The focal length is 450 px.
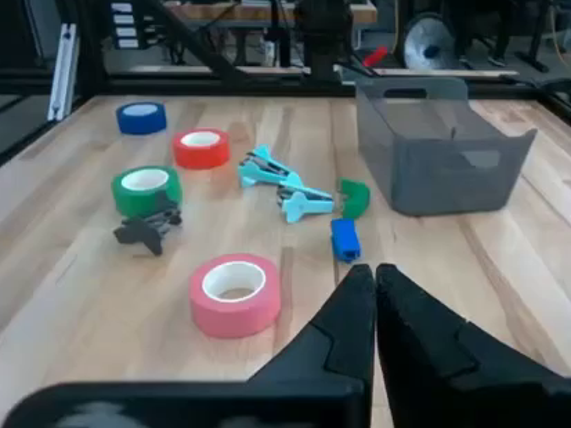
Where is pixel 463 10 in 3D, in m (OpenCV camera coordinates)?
(1.342, -1.536, 3.240)

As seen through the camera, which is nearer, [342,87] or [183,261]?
[183,261]

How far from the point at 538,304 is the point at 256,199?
270 millimetres

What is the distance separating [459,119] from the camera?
530 mm

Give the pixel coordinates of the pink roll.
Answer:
(232, 296)

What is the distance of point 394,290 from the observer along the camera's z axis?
8.8 centimetres

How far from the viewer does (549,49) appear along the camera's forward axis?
3.473 m

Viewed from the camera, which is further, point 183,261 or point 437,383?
point 183,261

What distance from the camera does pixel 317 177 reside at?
1.613ft

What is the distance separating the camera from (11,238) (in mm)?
415

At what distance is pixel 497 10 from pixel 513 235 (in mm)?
3506

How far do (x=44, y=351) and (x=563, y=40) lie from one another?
4.141 meters

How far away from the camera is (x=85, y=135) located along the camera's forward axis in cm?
60.9

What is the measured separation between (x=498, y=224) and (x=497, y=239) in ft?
0.090

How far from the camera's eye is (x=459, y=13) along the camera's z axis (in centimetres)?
325.6

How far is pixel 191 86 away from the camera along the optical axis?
74.1 centimetres

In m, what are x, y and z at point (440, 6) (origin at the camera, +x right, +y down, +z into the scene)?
(1.157, -1.554, 3.236)

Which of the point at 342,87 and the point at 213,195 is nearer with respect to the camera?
the point at 213,195
